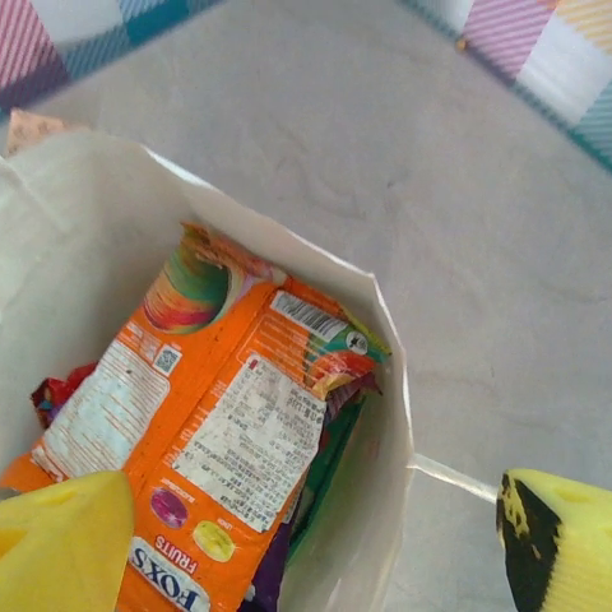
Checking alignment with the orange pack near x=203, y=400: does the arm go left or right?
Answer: left
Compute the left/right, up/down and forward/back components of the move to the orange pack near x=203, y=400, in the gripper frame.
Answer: left: 4.7 cm, then down: 6.1 cm, then forward: 11.0 cm
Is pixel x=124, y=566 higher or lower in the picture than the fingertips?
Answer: lower
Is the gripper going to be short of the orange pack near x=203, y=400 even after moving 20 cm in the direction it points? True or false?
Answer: false
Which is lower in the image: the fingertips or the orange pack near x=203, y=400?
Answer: the fingertips
